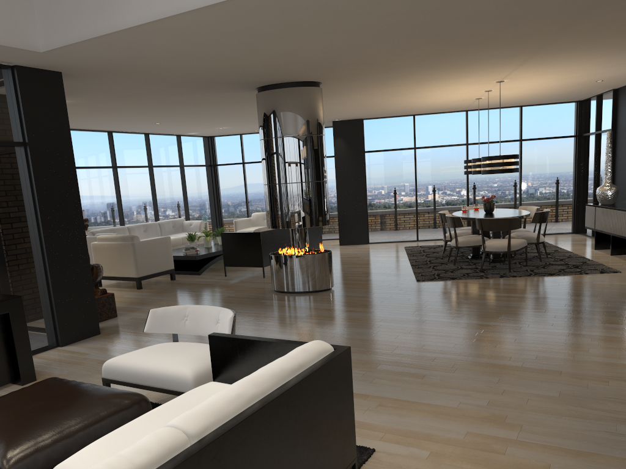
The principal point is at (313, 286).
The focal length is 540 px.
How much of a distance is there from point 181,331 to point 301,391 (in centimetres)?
204

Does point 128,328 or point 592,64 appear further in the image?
point 592,64

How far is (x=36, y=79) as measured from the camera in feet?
17.0

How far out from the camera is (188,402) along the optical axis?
2566 mm

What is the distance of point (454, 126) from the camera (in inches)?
454

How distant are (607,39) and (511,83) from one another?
2643 millimetres

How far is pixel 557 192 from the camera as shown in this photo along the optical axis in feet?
37.8

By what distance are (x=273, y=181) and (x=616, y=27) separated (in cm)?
410

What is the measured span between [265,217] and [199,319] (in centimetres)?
862

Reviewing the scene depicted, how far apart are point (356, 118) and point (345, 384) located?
9.94m

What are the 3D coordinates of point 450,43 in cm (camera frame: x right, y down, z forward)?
(135, -239, 530)

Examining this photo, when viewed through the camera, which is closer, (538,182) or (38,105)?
(38,105)

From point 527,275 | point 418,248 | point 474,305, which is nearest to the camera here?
point 474,305

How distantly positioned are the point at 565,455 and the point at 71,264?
4.85 meters

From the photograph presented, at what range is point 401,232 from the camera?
39.8ft

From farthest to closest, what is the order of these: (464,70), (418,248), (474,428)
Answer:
(418,248) > (464,70) > (474,428)

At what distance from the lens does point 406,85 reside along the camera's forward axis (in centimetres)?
770

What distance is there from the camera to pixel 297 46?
5.01m

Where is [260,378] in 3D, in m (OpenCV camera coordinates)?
(-0.20, 0.35, 2.01)

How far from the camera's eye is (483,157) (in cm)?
804

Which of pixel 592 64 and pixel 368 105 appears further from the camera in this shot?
pixel 368 105

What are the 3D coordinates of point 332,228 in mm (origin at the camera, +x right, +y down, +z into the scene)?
(497, -1454, 13499)

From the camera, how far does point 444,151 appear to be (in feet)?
38.2
